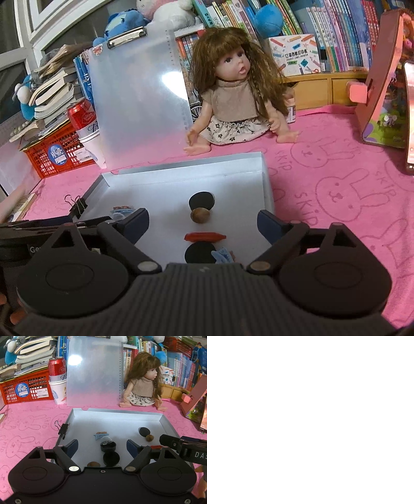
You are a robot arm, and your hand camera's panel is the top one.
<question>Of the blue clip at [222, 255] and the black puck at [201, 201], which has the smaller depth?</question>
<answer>The blue clip.</answer>
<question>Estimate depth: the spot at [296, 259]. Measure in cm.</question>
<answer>5.6 cm.</answer>
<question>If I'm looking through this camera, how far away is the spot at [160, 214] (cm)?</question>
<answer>25.2 cm.</answer>
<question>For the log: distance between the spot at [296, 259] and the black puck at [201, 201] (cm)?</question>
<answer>19.5 cm.</answer>
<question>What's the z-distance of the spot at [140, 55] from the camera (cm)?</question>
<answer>37.0 cm.</answer>
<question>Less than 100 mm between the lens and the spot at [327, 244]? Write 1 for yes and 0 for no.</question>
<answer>1</answer>
